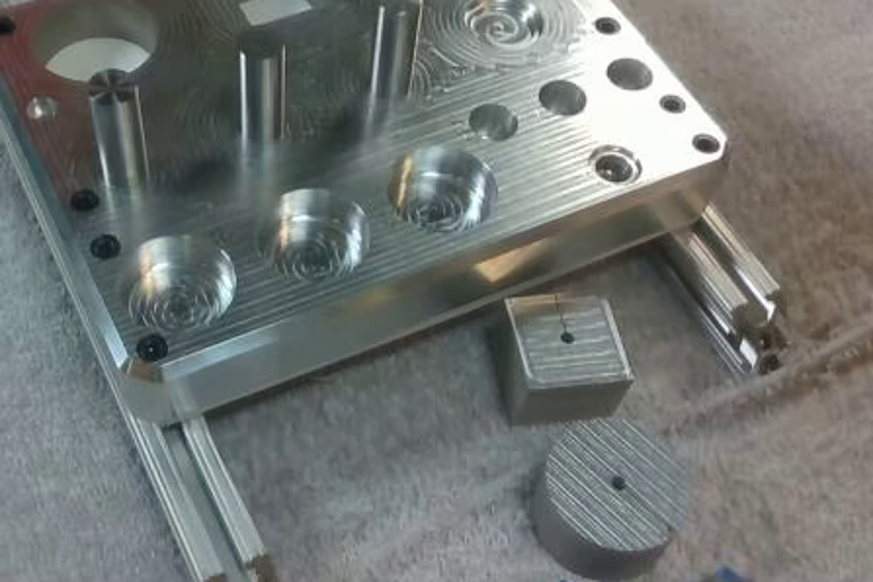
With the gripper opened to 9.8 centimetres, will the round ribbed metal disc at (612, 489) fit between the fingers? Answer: yes
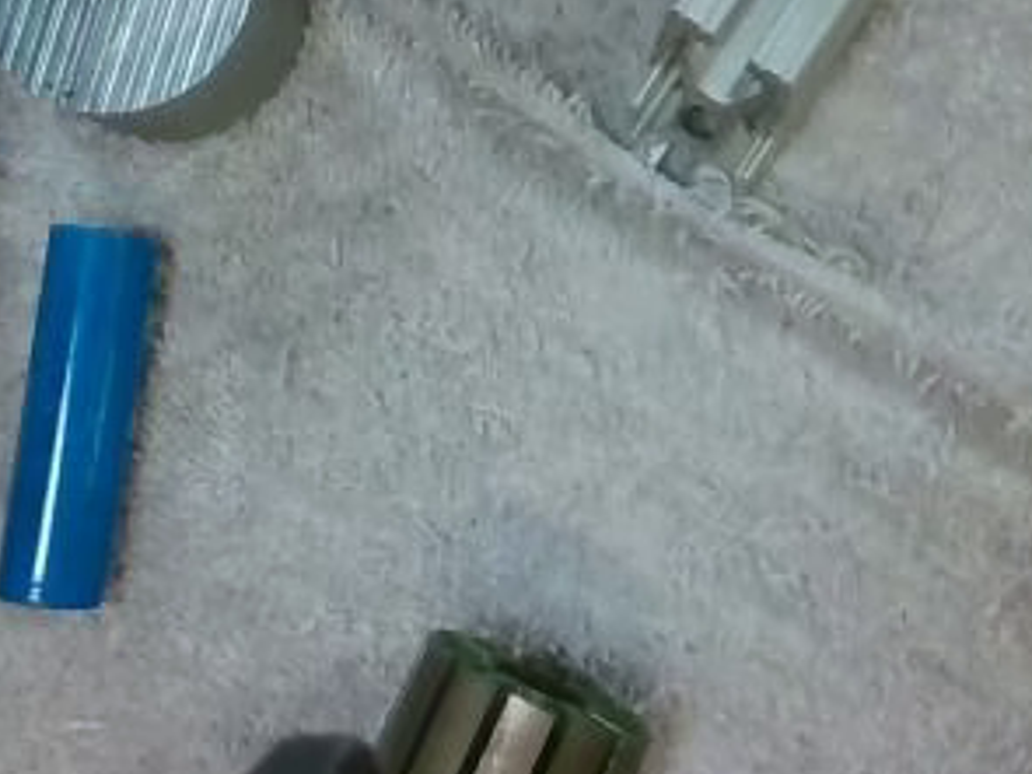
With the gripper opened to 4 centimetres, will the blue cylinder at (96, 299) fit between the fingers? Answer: yes
